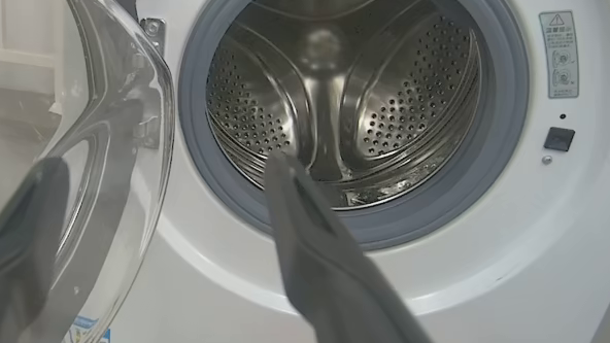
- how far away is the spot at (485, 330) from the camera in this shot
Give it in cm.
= 60.9
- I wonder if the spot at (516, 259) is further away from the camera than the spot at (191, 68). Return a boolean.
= True
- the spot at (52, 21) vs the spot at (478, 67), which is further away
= spot at (478, 67)
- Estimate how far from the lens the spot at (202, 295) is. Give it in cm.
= 59.6
